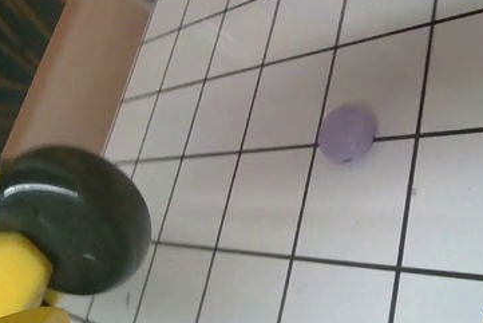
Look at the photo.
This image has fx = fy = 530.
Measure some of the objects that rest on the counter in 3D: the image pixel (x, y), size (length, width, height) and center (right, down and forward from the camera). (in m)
- purple round object: [347, 133], [0.047, 0.043, 0.021], [0.088, -0.022, 0.427] m

